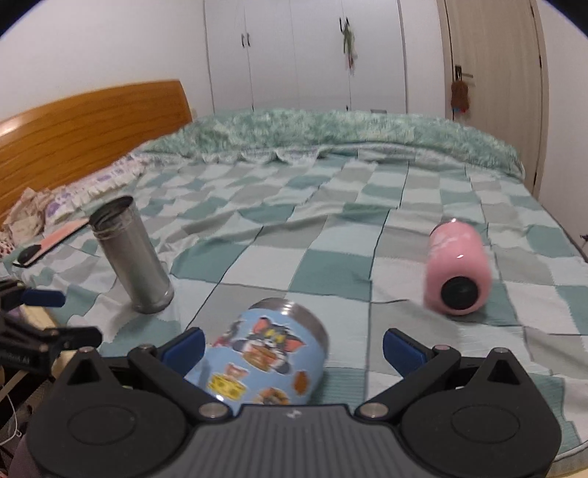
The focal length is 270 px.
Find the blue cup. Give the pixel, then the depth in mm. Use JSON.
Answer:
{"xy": [265, 353], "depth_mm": 168}

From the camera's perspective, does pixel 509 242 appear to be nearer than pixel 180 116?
Yes

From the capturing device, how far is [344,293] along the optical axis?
0.33 meters

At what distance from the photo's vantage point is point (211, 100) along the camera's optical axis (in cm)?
222.6

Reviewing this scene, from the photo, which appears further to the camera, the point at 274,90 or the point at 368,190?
the point at 274,90

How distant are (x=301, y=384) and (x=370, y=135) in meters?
0.96

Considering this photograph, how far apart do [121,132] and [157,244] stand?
1500mm

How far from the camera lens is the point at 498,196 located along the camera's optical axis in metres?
0.56

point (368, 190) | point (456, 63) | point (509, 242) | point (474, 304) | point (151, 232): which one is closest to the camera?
point (474, 304)

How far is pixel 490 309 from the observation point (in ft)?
0.90

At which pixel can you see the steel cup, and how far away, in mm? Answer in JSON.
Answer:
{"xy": [131, 253], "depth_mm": 274}

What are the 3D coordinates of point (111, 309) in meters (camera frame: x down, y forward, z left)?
(0.065, 0.325, 0.267)

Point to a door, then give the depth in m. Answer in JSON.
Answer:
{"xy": [493, 74], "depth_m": 1.267}

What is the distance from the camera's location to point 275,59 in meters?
1.83

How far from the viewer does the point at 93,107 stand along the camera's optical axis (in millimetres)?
1101

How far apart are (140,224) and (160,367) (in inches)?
10.26

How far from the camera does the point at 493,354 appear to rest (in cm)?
7.3

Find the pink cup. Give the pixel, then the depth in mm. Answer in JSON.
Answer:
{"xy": [458, 272], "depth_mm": 253}

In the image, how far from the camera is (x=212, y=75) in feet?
6.80

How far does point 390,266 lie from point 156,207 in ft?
2.09

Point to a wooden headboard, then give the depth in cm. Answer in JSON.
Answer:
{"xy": [85, 124], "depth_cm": 108.2}

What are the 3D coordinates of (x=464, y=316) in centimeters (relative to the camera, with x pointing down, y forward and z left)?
(6.0, 27.0, -19.4)
